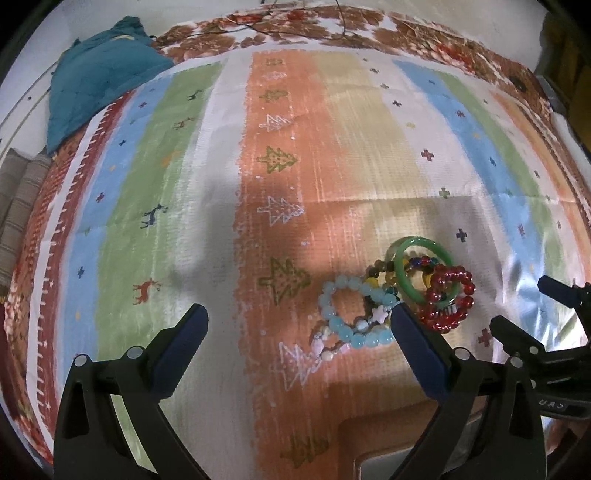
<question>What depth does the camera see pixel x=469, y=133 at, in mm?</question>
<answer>269 mm.</answer>
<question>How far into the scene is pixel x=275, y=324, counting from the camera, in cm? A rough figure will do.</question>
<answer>17 cm.</answer>
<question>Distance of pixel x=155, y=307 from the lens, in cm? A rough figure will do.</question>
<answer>17 cm.</answer>
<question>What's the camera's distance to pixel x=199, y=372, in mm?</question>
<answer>153 mm.</answer>
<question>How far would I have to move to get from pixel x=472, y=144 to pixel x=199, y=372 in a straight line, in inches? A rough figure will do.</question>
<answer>18 in.</answer>
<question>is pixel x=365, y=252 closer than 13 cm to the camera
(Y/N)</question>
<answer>N.</answer>
